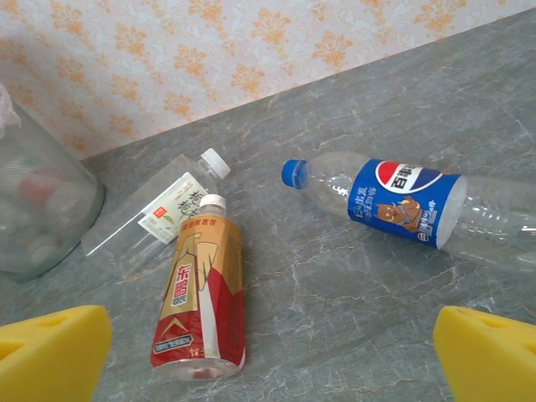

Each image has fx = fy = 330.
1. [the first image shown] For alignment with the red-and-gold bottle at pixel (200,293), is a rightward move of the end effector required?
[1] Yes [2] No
[2]
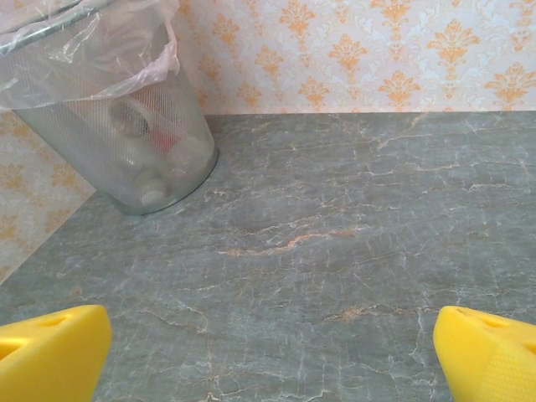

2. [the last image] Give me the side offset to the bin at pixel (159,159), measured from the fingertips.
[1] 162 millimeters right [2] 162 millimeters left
[2]
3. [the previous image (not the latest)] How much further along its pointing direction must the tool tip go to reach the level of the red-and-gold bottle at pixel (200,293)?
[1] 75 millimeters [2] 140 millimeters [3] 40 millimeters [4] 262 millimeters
[2]
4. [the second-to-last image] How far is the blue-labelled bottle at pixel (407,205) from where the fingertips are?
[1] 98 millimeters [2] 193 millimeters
[2]
